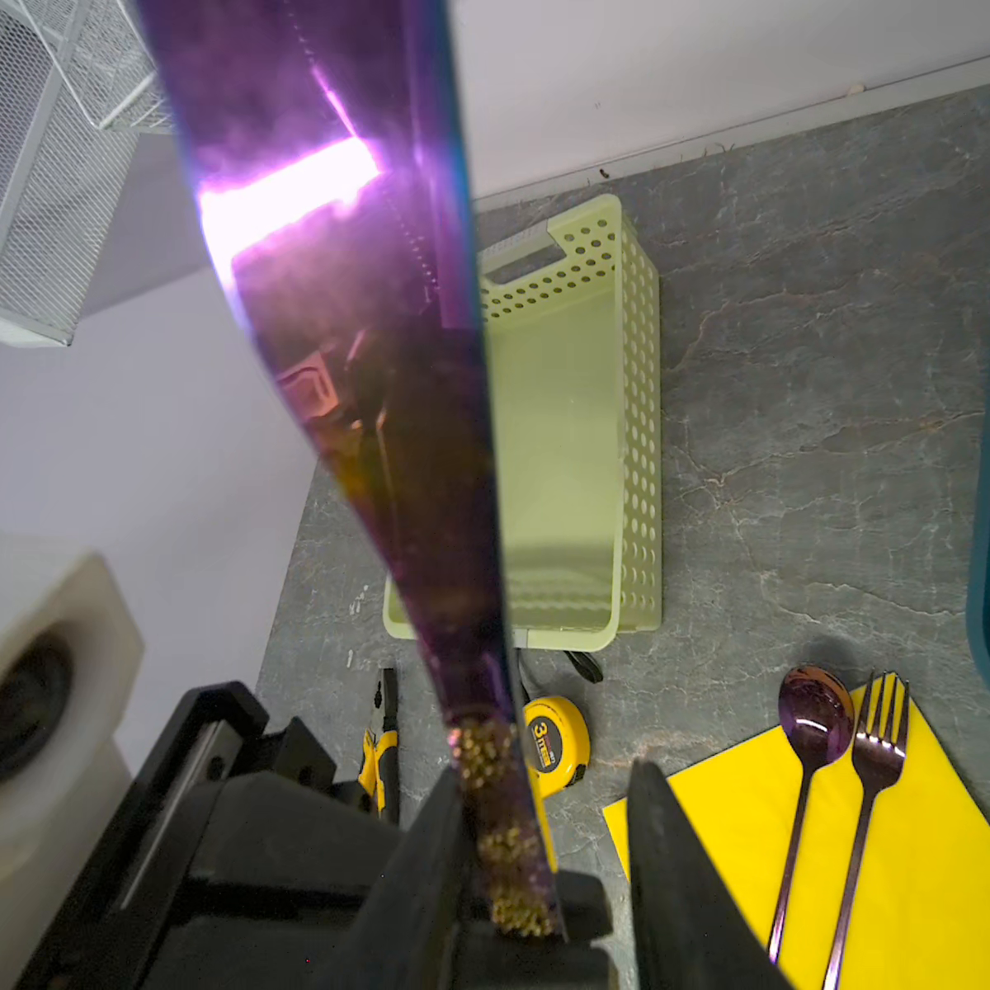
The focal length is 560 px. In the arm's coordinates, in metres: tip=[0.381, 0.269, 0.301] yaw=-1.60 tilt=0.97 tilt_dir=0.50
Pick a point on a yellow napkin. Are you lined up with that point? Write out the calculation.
Yellow napkin: at (950, 922)
Where the gripper would land, going straight down: (835, 713)
Gap right in the image ≈ 0.034 m
Gap up in the image ≈ -0.089 m
Image right, in the arm's axes = (cos(yaw), sin(yaw)) = (cos(-1.60), sin(-1.60)) = (-0.029, -1.000)
Image up, in the arm's axes = (-sin(yaw), cos(yaw)) = (1.000, -0.029)
Move = gap right * image right + gap up * image up = 0.034 * (-0.029, -1.000) + (-0.089) * (1.000, -0.029) = (-0.090, -0.031) m
Target = tip + move = (0.381, 0.269) + (-0.090, -0.031) = (0.291, 0.238) m
Distance to move = sqrt((-0.090)^2 + (-0.031)^2) = 0.095 m
Lined up (within 0.02 m)? 0.095 >= 0.02, so no
